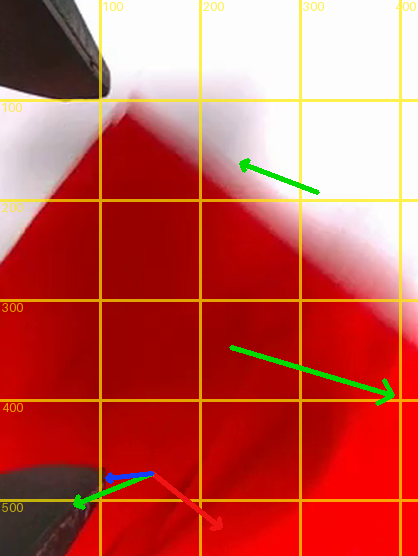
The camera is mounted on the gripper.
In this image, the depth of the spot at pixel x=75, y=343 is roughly 22 centimeters.
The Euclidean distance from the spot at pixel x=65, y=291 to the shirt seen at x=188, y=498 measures 8 centimeters.
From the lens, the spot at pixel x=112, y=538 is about 20 centimeters away.
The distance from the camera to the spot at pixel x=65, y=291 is 23 centimeters.
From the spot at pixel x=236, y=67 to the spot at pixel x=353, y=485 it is 14 centimeters.
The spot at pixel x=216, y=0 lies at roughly 23 centimeters from the camera.
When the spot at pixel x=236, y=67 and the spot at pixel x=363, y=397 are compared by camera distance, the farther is the spot at pixel x=236, y=67.
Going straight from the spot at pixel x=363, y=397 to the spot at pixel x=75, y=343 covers 10 centimeters.
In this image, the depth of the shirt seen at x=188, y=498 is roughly 20 centimeters.
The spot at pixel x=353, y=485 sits 18 centimeters from the camera.
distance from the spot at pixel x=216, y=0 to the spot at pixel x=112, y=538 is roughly 19 centimeters
